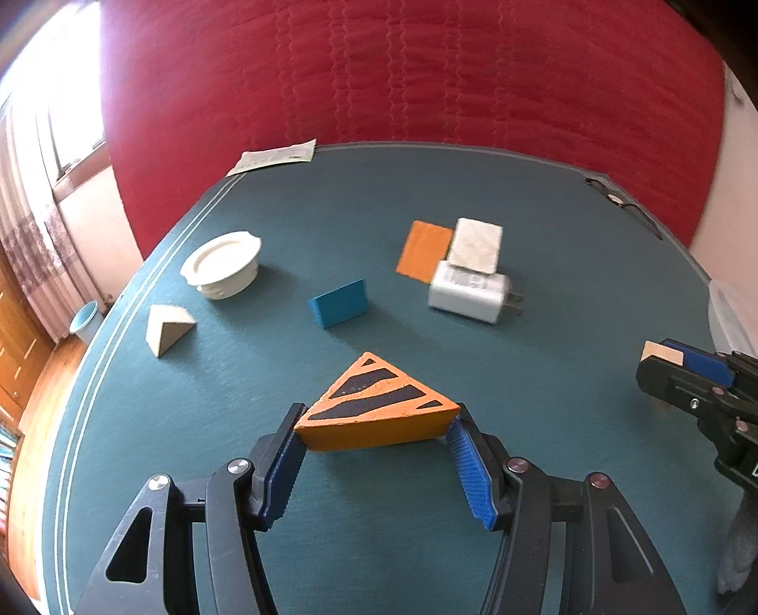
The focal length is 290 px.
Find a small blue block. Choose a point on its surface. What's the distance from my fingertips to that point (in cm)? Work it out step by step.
Where the fingertips would meet: pixel (380, 408), depth: about 13.1 cm
Small blue block: pixel (343, 304), depth: about 16.4 cm
Ahead = object depth - fingertip depth = 16.4 - 13.1 = 3.3 cm
Right of the fingertips: about -2.1 cm
Down from the fingertips: about -5.0 cm
Total distance = sqrt(ahead^2 + right^2 + down^2) = sqrt(3.3^2 + (-2.1)^2 + (-5.0)^2) = 6.3 cm
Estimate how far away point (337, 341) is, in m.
0.16
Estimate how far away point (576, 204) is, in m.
0.30
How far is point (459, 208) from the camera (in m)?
0.27
